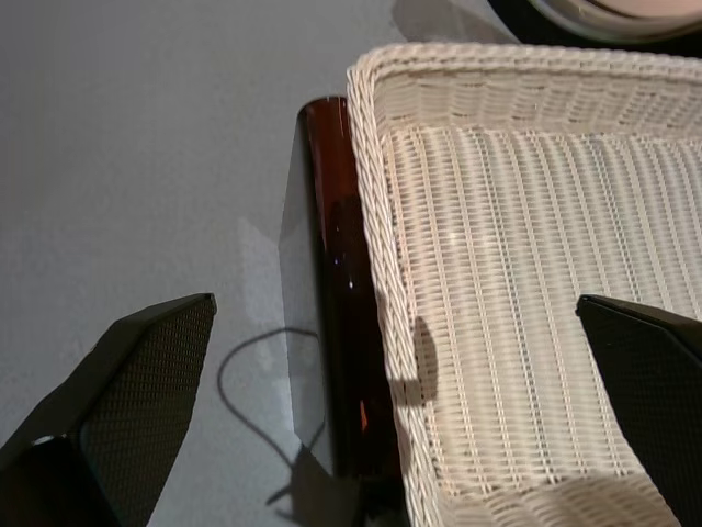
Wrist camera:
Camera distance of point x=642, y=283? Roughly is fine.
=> 33 centimeters
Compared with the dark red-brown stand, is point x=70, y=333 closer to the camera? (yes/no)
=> no
